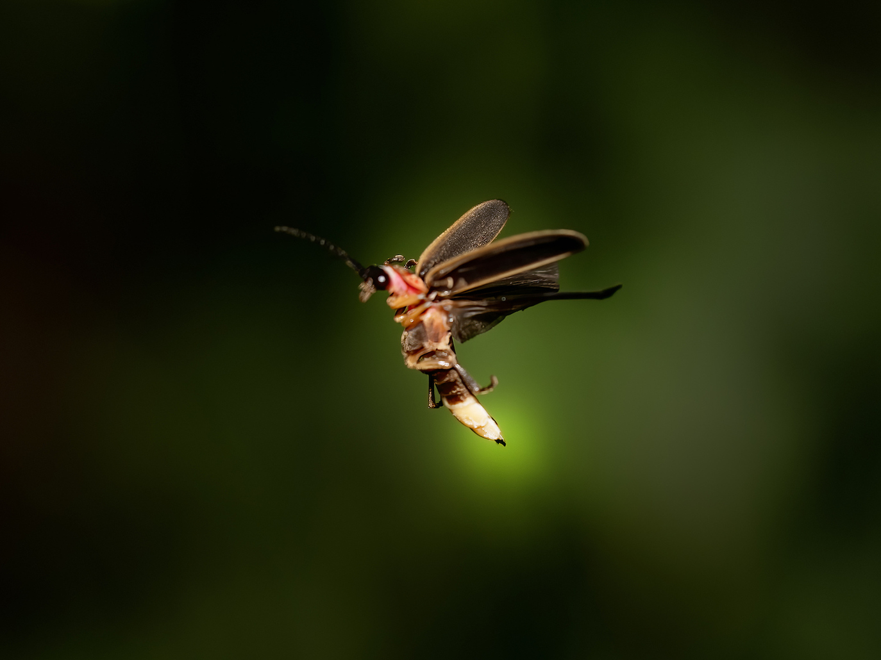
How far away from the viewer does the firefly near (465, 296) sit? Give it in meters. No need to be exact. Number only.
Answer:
0.05
